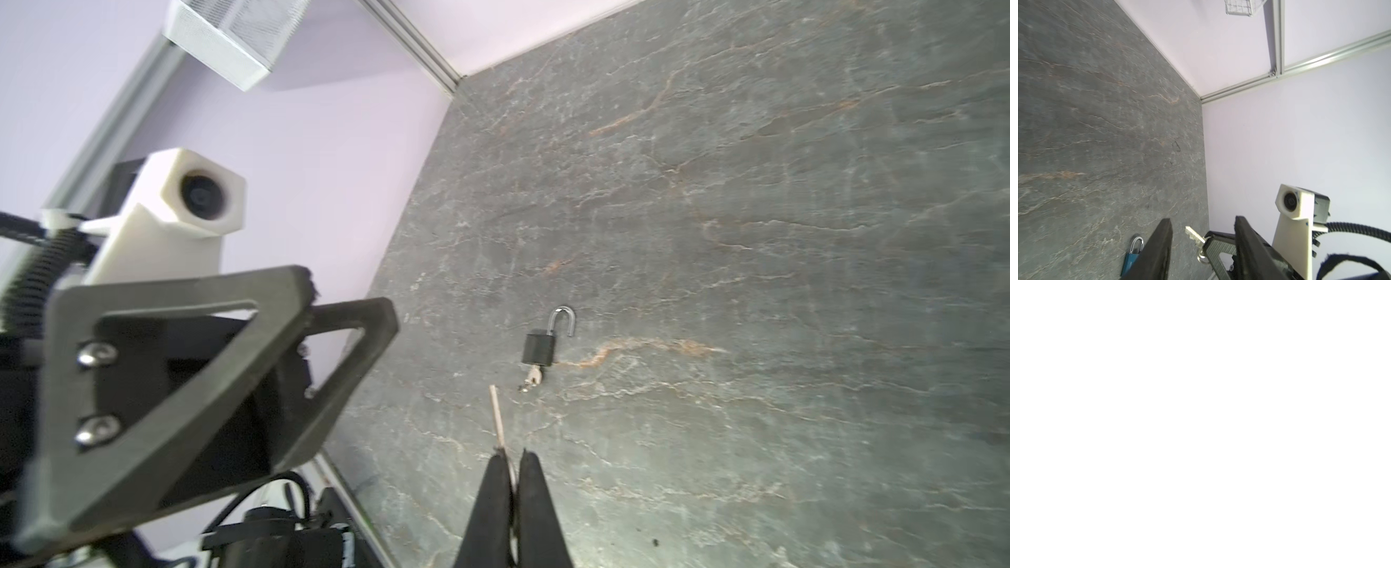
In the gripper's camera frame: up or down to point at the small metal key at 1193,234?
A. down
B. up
A
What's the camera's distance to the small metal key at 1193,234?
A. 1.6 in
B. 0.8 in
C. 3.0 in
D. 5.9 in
D
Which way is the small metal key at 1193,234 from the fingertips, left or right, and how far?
0.2 in to the left
